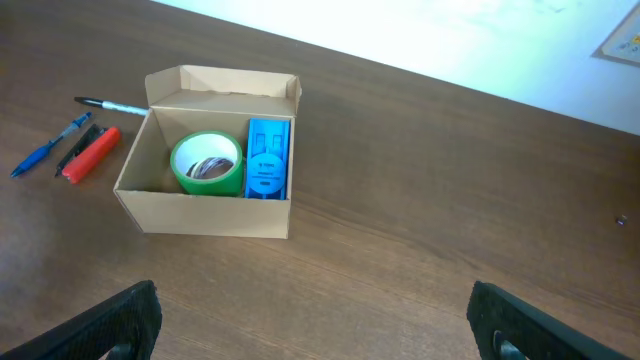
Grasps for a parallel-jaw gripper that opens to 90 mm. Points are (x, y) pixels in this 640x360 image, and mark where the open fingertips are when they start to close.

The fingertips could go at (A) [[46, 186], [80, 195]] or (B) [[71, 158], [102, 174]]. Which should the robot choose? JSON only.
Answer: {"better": "B", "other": "misses"}

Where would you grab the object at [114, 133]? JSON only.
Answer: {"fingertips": [[76, 152], [114, 163]]}

